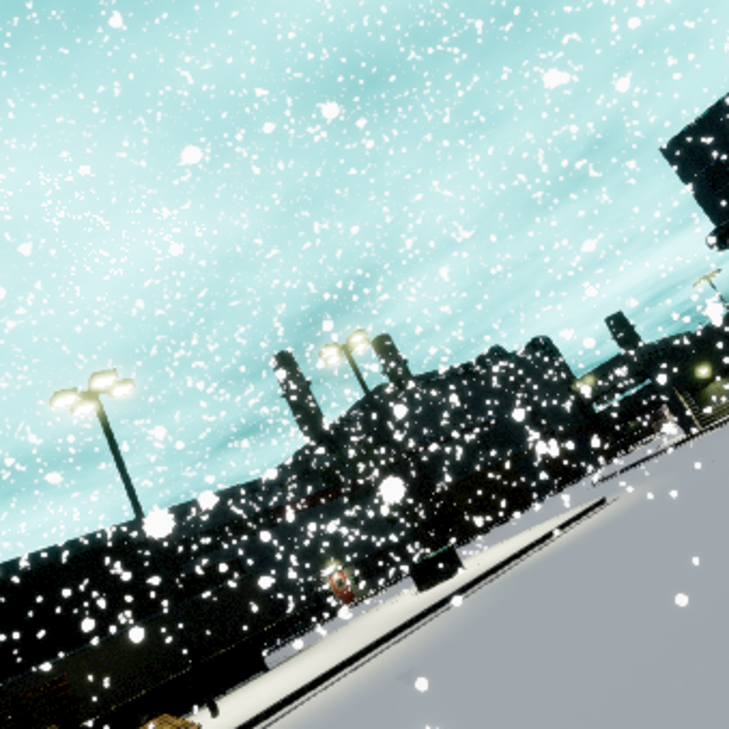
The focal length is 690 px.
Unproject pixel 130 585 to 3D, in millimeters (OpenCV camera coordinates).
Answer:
(-10658, 10044, 31375)

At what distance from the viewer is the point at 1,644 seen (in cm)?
2736

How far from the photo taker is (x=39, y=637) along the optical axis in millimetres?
26237

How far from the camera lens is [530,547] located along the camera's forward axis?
2180 centimetres

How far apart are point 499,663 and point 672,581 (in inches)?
95.3

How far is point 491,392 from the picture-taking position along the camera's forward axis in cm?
7458

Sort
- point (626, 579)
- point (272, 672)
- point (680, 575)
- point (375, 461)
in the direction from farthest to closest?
point (375, 461) > point (272, 672) > point (626, 579) > point (680, 575)

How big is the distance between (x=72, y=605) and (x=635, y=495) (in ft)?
76.3

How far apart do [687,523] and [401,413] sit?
1024 centimetres

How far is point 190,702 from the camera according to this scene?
29.7 meters

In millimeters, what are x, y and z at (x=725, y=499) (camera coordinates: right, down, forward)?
(6647, 2493, 12829)

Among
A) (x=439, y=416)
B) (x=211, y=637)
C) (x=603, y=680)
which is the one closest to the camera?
(x=603, y=680)

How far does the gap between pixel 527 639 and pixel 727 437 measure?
71.0ft

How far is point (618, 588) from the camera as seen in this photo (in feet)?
32.8

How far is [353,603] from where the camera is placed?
48.0 metres

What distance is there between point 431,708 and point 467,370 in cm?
6597

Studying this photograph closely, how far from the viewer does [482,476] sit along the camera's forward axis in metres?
66.9

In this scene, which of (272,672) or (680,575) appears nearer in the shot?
(680,575)

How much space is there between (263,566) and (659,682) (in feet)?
148

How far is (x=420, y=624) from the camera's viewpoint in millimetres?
17368

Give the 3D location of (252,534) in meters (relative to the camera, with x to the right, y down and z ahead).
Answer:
(-7.96, 12.04, 49.03)

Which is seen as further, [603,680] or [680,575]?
[680,575]

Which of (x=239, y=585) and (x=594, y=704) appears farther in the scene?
(x=239, y=585)
